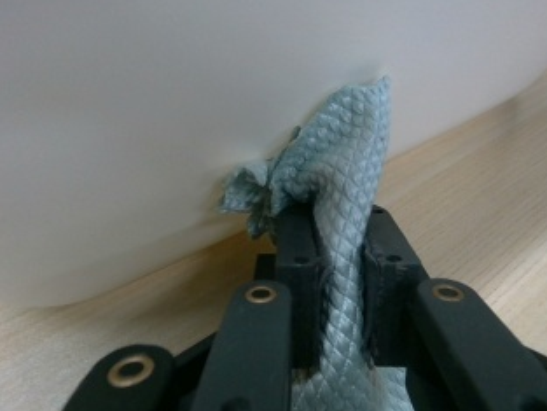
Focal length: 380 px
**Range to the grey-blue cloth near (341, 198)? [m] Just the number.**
0.089

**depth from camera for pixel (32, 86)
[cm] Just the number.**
6.8

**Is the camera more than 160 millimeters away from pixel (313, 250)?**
Nope

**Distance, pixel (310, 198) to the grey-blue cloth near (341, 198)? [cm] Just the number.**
1.1

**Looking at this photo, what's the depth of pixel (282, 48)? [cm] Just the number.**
7.3

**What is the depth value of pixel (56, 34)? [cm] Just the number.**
6.4

